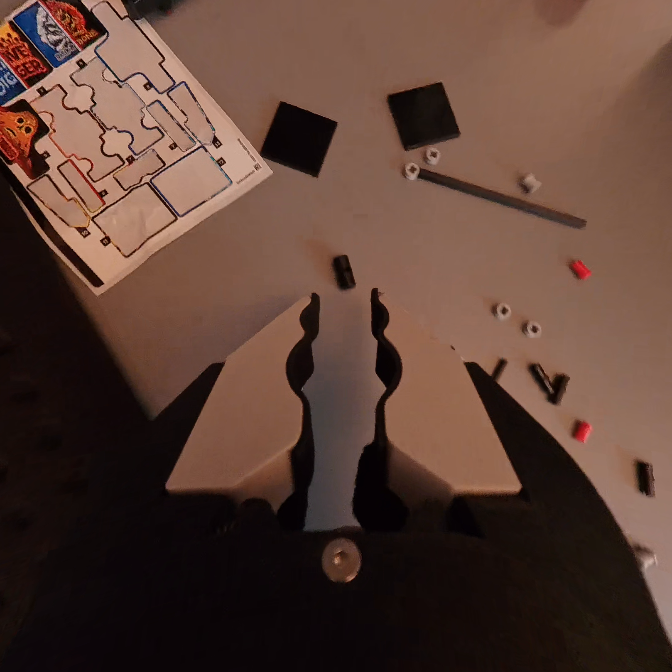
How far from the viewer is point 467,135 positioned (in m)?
0.182

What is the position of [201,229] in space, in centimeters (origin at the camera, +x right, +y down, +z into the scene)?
(-6.8, -5.4, 17.1)

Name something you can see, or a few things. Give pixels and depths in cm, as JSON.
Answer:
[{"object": "sticker sheet", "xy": [98, 124], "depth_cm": 17.2}, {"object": "small black connector", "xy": [344, 272], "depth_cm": 16.7}, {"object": "long dark axle", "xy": [501, 198], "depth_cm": 17.6}]

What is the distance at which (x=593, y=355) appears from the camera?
0.175 meters

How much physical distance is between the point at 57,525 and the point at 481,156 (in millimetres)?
262

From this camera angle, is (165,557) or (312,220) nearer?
(165,557)

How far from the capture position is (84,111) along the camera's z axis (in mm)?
172

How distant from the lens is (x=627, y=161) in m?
0.185

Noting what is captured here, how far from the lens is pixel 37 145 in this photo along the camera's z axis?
0.556ft

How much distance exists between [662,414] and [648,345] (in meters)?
0.037

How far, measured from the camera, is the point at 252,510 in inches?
2.36

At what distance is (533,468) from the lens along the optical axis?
6.6 centimetres

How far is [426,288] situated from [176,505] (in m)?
0.147

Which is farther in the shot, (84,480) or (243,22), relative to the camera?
(243,22)

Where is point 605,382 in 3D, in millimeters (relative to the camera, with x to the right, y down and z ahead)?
(143, 24, 174)

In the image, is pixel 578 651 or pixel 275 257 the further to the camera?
pixel 275 257

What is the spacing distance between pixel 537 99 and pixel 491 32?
0.047 meters

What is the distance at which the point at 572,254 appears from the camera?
17.9 centimetres
